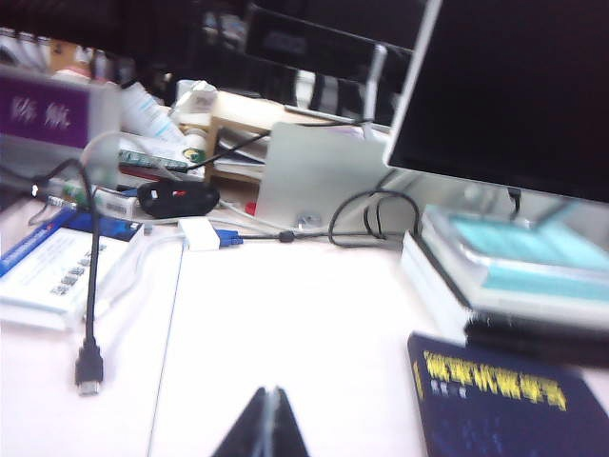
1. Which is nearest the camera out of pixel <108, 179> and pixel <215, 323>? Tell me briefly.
Should be pixel <215, 323>.
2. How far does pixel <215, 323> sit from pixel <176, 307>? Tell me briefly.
1.8 inches
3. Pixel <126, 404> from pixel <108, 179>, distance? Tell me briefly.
Close to 14.0 inches.
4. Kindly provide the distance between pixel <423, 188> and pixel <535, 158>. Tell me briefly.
Around 7.0 inches.
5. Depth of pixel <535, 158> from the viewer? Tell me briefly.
Pixel <535, 158> sits about 20.1 inches away.
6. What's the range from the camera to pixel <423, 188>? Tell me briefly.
The depth is 26.0 inches.
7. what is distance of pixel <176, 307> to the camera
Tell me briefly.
The depth is 17.6 inches.
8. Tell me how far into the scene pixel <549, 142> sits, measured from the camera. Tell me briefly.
It's roughly 19.9 inches from the lens.
